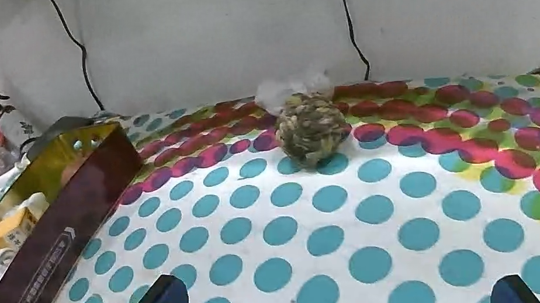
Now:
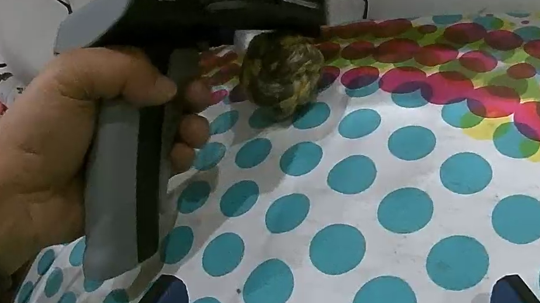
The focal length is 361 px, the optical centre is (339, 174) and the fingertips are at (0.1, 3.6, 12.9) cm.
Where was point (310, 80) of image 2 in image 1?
[334, 138]
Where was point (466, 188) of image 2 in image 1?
[462, 216]
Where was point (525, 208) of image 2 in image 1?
[507, 227]
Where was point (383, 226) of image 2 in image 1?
[403, 246]
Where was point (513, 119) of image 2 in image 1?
[494, 164]
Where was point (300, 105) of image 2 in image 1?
[323, 157]
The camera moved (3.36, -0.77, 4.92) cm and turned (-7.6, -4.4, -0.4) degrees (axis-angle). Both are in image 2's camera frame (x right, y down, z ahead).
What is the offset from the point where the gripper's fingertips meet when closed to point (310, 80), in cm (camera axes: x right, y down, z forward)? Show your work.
Match in image 1: (334, 138)
Lens distortion: small
Corrected for the turn = (334, 138) rotated by (7.6, 4.4, 0.4) degrees = (362, 89)
Parallax in x = 362 − 310 = 52 px
Pixels from centre = 362 − 339 = 23 px
Depth = (focal length × move right − pixels from centre × move ahead) ÷ parallax = (361 × 3.36 − 23 × 4.92) ÷ 52 = (1212.96 − 113.16) ÷ 52 = 1099.8 ÷ 52 = 21.1 cm
Right of the camera ≈ -1.7 cm
Down from the camera ≈ -5.7 cm
From the fingertips = (right, down, depth) − fingertips = (-1.7, -5.7, 21.1) − (0.1, 3.6, 12.9) = (-1.8, -9.3, 8.2) cm
Would the fingertips close on that exact spot? no
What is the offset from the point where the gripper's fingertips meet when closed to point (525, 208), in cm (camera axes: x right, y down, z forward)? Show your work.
Match in image 1: (507, 227)
Lens distortion: too large to triangulate
Depth by eye ≈ 13.8 cm
Right of the camera ≈ 7.9 cm
Down from the camera ≈ 1.5 cm
From the fingertips = (right, down, depth) − fingertips = (7.9, 1.5, 13.8) − (0.1, 3.6, 12.9) = (7.8, -2.1, 0.9) cm
Would the fingertips close on that exact spot? no
